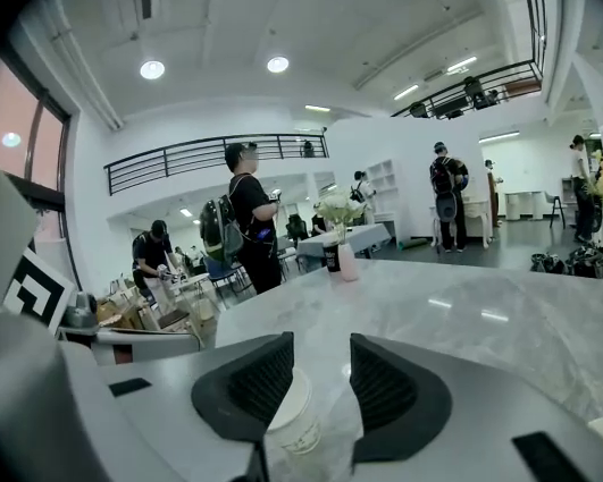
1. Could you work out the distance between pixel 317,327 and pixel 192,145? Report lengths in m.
5.212 m.
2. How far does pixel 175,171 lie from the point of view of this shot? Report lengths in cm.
366.9 cm.
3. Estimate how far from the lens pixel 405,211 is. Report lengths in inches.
129.6 in.
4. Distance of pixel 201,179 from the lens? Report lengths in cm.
384.5 cm.
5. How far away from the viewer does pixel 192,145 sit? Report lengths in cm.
382.5 cm.
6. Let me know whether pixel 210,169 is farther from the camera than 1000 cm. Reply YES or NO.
NO.
